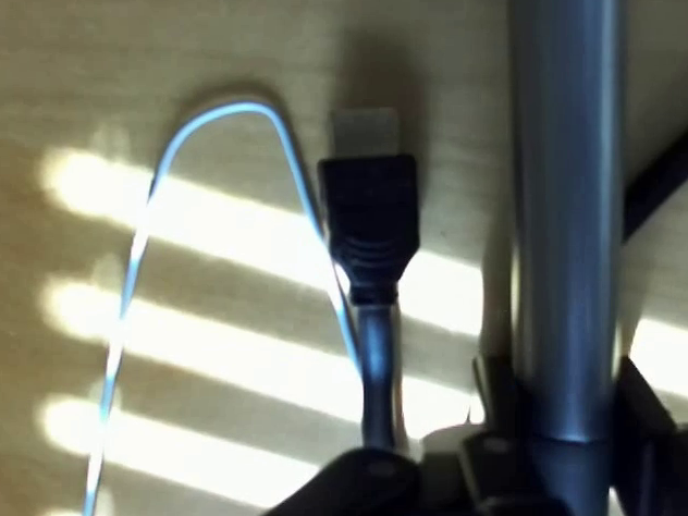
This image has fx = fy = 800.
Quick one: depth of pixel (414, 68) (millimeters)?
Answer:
170 mm
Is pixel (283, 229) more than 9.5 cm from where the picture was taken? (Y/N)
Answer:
Y
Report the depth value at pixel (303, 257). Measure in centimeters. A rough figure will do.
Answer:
18 cm
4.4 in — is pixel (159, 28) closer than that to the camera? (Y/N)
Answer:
N
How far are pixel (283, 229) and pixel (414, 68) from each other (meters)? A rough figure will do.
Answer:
0.04 m
